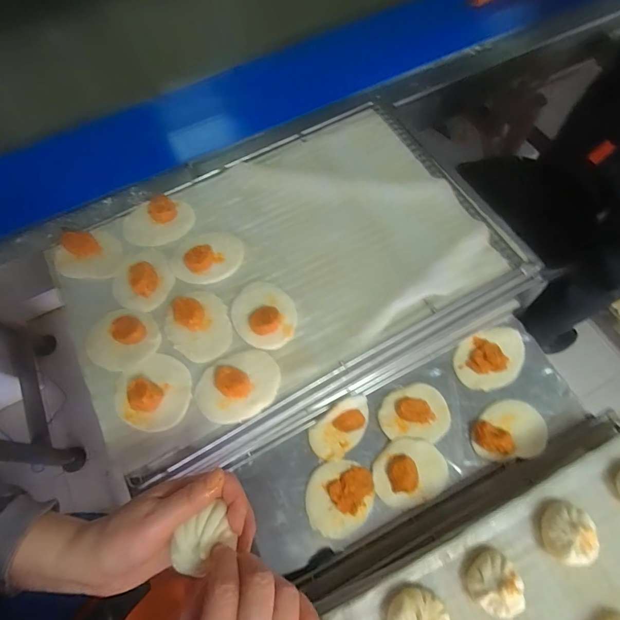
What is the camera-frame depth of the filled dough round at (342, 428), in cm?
55.9
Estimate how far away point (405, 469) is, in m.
0.530
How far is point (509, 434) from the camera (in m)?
0.543
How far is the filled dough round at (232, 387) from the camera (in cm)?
50.1
